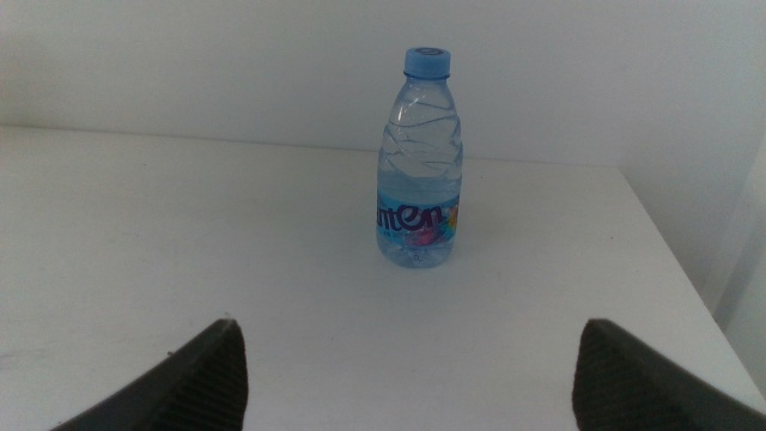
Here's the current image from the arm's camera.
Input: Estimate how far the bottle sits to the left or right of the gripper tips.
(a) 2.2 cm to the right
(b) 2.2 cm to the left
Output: a
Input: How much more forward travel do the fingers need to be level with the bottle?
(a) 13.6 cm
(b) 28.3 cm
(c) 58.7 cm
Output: b
